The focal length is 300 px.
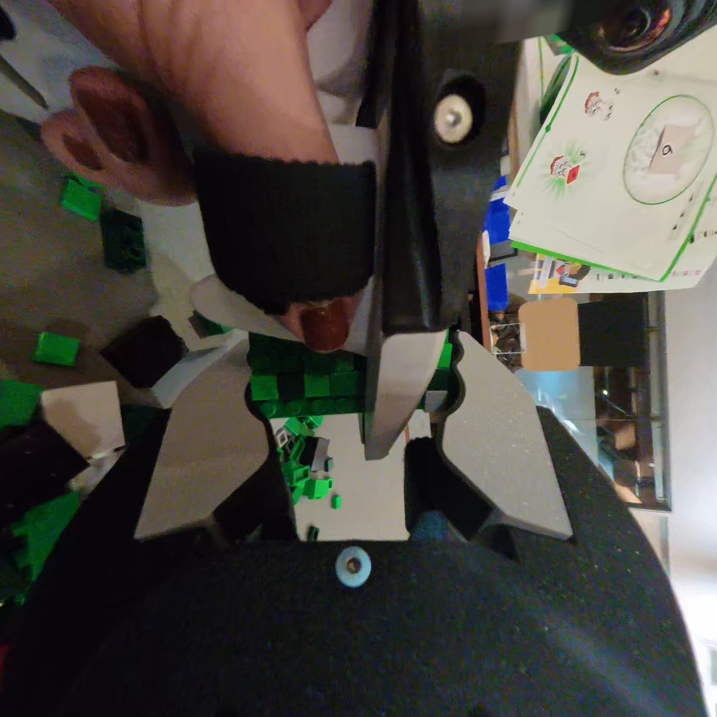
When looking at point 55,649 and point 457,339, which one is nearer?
point 55,649

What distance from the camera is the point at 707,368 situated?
2830 mm

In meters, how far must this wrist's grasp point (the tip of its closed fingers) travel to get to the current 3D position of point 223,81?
0.109

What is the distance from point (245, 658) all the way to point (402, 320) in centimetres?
5.9

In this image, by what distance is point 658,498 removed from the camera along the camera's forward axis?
312.5 cm

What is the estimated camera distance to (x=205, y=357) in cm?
12.6

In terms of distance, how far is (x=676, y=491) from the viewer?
3012mm

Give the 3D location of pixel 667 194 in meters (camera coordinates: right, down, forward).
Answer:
(0.295, -0.156, 0.287)

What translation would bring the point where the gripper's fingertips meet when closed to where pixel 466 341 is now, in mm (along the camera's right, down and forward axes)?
(43, 3, -28)

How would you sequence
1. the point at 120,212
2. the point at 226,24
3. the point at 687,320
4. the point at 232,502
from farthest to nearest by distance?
the point at 687,320
the point at 120,212
the point at 232,502
the point at 226,24

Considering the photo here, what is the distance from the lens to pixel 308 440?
183 mm

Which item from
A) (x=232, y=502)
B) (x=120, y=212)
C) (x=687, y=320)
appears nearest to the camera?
(x=232, y=502)

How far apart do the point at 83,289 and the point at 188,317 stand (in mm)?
34

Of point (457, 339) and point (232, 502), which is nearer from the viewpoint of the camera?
point (232, 502)

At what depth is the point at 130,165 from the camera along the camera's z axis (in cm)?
6.2

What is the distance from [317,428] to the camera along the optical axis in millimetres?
204

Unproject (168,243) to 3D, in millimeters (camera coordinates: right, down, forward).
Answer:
(-72, -44, 114)

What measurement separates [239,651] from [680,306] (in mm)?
4207

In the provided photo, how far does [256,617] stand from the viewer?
0.145 feet

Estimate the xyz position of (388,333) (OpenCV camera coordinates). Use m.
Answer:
(0.006, -0.005, 0.064)

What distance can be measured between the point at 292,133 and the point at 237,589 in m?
0.070

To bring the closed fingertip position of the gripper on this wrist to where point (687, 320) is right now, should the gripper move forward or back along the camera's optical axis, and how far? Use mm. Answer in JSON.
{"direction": "forward", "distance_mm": 2704}

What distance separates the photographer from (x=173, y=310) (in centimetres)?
11.5

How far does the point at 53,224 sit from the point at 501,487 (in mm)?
135

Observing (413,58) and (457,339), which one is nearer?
(413,58)

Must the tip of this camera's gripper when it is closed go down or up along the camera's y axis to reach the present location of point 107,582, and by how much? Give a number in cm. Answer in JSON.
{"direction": "down", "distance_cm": 4.7}
